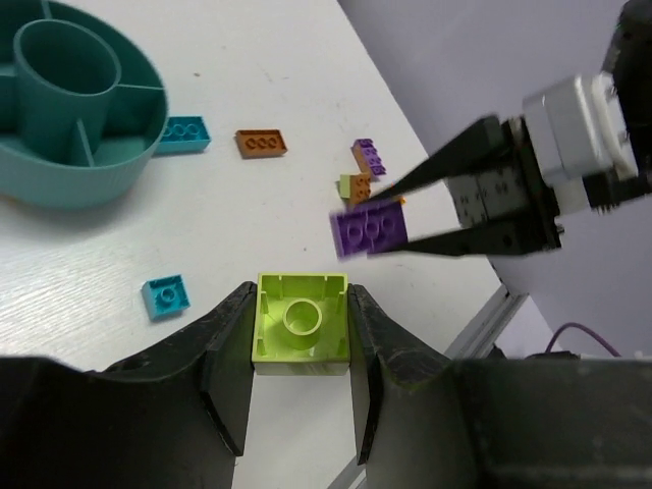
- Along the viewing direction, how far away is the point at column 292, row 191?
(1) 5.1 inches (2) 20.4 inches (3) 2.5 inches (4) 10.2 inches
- (2)
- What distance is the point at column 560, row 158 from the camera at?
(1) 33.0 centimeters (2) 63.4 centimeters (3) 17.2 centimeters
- (3)
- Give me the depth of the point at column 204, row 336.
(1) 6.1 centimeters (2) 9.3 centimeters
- (2)
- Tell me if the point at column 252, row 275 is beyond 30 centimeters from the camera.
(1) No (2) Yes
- (2)
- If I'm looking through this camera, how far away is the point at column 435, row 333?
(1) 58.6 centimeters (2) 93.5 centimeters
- (1)
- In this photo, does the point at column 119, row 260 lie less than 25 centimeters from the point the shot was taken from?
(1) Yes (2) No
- (2)
